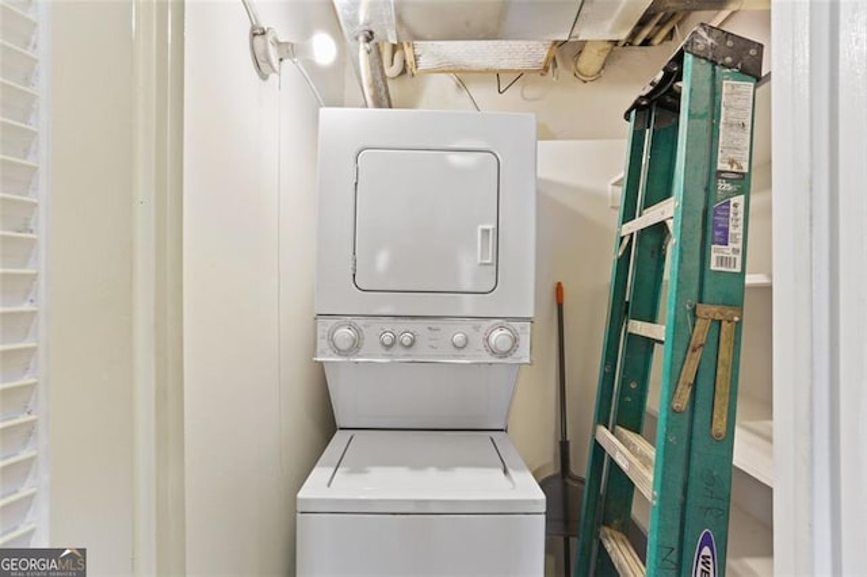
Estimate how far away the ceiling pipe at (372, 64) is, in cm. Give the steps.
Edge pixels: (363, 29), (379, 108)
Actual size: about 34.8 cm
Size in the image = sqrt((379 - 363)^2 + (108 - 29)^2) = 81 px
Focal length: about 430 px
Distance = focal length * actual size / size in the image = 430 * 34.8 / 81 = 184.7 cm
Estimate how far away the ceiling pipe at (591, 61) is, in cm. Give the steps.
Edge pixels: (601, 40), (582, 82)
Actual size: about 23.1 cm
Size in the image = sqrt((601 - 582)^2 + (82 - 40)^2) = 46 px
Distance = focal length * actual size / size in the image = 430 * 23.1 / 46 = 215.9 cm
